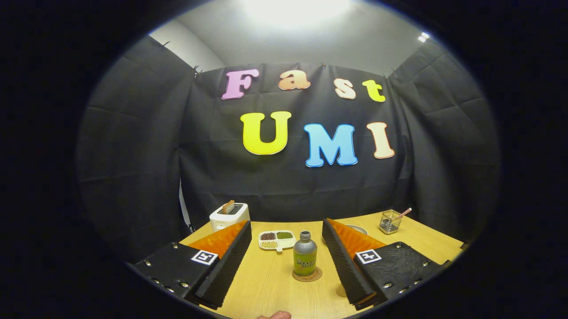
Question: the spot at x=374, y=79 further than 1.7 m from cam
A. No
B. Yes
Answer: A. No

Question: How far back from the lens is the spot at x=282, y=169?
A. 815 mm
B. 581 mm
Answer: A. 815 mm

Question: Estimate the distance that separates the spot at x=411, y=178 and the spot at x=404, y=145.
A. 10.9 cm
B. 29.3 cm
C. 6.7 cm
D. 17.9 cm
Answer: B. 29.3 cm

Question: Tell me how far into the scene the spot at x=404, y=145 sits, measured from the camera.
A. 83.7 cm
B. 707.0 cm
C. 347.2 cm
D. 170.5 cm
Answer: A. 83.7 cm

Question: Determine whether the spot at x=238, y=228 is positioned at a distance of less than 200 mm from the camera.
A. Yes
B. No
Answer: A. Yes

